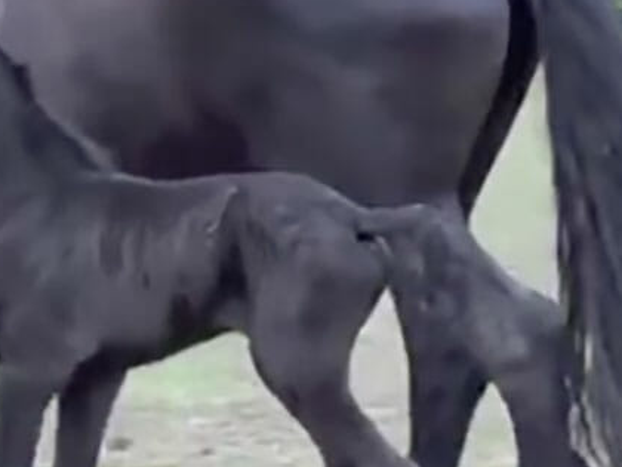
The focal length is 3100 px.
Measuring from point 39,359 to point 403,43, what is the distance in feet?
3.52

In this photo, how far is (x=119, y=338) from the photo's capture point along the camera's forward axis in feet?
19.3

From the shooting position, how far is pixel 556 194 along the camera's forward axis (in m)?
6.66

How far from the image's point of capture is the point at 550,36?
6598 millimetres

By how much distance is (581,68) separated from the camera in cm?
659

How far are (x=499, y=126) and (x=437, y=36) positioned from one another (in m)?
0.41

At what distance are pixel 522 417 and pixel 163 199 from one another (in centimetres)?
83

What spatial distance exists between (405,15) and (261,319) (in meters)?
1.00

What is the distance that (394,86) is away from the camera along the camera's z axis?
253 inches

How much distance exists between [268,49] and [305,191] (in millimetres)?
843

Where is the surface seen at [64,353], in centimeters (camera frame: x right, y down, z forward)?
(-47, 23, 592)

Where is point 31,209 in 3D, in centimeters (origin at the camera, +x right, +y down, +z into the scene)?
(-54, -5, 601)

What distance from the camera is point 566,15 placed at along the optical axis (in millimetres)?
6583

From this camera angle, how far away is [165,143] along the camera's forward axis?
6672mm

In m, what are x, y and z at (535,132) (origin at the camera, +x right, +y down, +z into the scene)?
(0.52, -0.23, 7.24)

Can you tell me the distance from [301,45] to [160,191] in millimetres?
661

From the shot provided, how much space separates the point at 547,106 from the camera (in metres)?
6.64

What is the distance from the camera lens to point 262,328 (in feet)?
18.6
